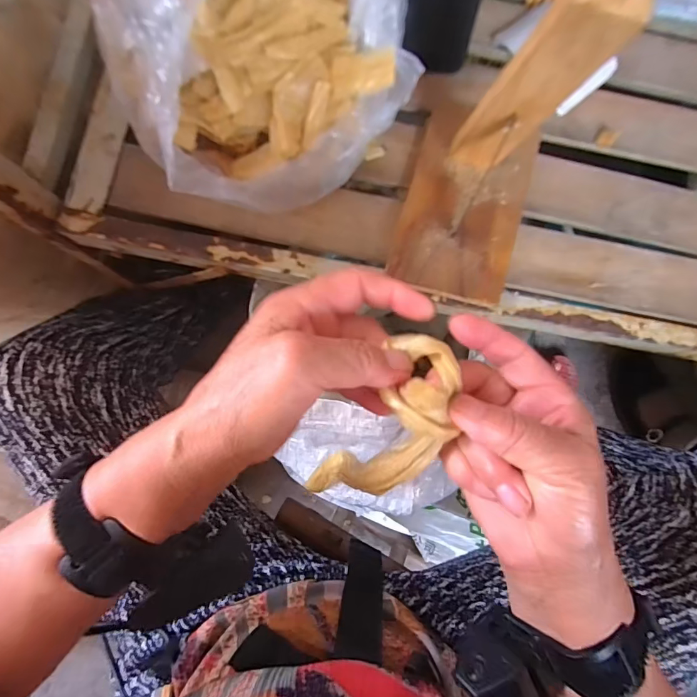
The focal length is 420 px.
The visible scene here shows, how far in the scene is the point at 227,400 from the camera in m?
0.180

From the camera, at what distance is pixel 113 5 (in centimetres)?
28.5

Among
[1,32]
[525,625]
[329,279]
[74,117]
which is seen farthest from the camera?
[74,117]

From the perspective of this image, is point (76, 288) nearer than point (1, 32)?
No

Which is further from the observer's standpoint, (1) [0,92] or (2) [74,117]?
(2) [74,117]

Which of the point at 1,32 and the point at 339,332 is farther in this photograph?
the point at 1,32

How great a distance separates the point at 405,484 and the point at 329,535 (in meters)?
0.121

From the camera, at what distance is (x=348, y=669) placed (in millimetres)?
241

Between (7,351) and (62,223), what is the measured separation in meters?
0.114

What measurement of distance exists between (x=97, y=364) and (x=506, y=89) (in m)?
0.386

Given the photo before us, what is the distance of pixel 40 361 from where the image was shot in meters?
0.338

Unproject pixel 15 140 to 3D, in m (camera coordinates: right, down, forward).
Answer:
(-0.268, -0.168, 0.334)

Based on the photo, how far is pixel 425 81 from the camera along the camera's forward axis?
384 millimetres

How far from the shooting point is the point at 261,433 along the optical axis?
18.3 centimetres

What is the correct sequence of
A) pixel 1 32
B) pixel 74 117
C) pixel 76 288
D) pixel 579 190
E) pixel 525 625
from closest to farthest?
pixel 525 625 < pixel 1 32 < pixel 74 117 < pixel 579 190 < pixel 76 288

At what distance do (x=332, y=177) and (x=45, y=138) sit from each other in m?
0.232

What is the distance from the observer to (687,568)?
1.013ft

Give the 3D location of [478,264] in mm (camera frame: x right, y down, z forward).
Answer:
(112, -72, 357)

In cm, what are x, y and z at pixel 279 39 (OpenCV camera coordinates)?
(-5.0, -22.3, 30.0)

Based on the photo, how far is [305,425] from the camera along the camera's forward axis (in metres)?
0.378

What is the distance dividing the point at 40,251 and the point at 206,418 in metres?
0.346

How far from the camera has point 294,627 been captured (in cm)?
29.7

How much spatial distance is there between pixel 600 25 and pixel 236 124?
24.1 cm
